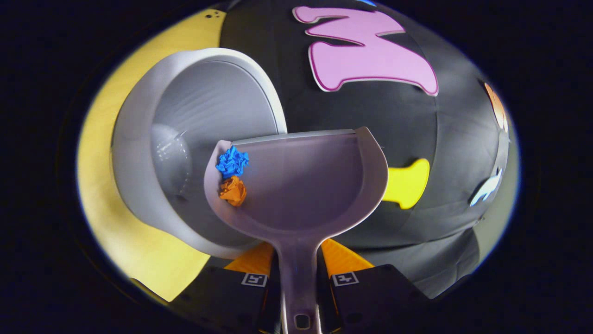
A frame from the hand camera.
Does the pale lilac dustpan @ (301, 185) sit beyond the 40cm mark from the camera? no
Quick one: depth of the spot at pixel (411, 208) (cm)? approx. 34.3cm
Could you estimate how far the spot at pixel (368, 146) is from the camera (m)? approx. 0.158m
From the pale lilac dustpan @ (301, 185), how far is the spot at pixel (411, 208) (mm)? approx. 403mm
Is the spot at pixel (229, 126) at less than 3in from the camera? no
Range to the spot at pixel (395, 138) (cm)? approx. 26.6cm
